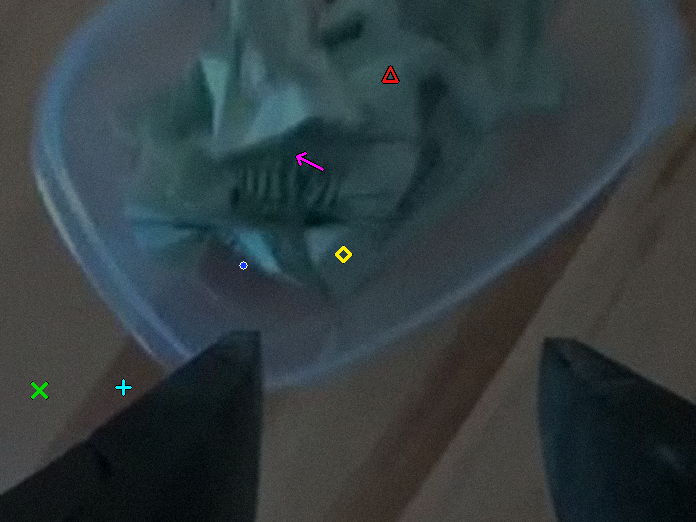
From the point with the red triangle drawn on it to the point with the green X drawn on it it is 11.9 centimeters.
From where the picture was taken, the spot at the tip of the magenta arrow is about 21.0 centimeters away.
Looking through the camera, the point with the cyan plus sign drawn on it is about 22.9 centimeters away.
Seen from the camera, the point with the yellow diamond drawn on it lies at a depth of 23.1 centimeters.
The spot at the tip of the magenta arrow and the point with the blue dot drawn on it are 3.9 centimeters apart.
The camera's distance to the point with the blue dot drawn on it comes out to 23.4 centimeters.
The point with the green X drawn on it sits 22.5 centimeters from the camera.
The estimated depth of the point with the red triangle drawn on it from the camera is 21.3 centimeters.
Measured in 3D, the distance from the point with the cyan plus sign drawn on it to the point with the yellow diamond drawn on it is 6.7 centimeters.
